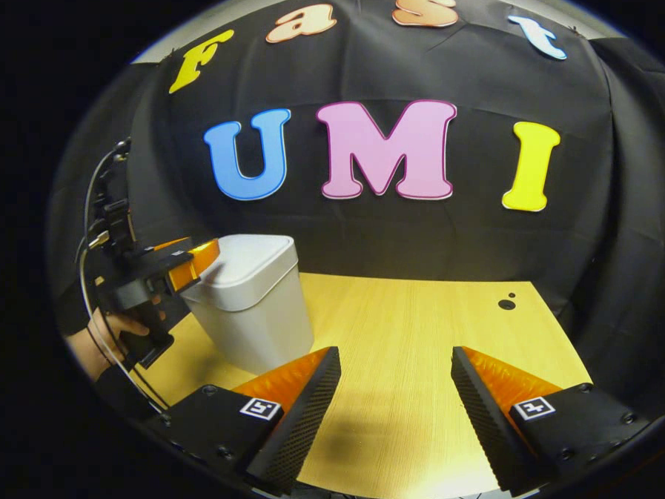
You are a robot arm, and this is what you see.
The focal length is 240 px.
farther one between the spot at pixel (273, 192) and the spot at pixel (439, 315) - The spot at pixel (273, 192)
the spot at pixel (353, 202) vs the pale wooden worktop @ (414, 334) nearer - The pale wooden worktop @ (414, 334)
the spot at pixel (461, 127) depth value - 451 mm
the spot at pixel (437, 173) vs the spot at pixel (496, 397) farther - The spot at pixel (437, 173)
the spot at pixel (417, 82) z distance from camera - 419 mm
